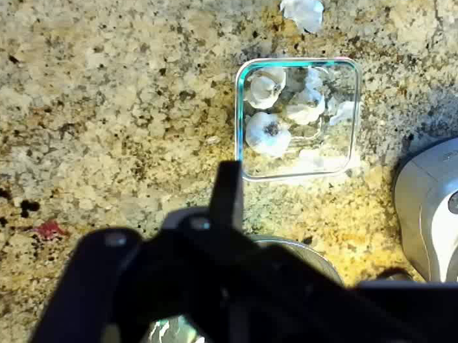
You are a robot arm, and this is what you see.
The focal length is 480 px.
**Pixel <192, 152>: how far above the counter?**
0 mm

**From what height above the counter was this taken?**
613 mm

